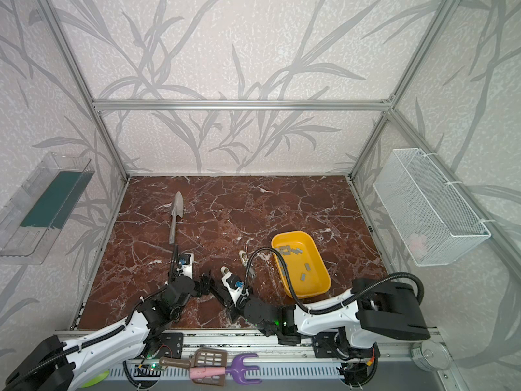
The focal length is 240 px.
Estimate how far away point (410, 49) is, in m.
0.830
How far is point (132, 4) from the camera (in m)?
0.730
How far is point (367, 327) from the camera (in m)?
0.435
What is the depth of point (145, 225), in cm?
105.2
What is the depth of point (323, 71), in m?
0.891
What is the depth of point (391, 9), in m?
0.745
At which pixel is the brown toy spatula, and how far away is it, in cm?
(201, 358), 73.9 cm
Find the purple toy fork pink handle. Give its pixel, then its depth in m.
(237, 370), 0.691 m
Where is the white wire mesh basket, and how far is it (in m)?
(447, 231), 0.606 m
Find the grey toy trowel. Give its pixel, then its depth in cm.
(177, 210), 107.2 cm
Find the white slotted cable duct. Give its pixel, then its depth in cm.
(332, 371), 71.9 cm
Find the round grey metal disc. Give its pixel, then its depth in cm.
(428, 354), 69.2 cm
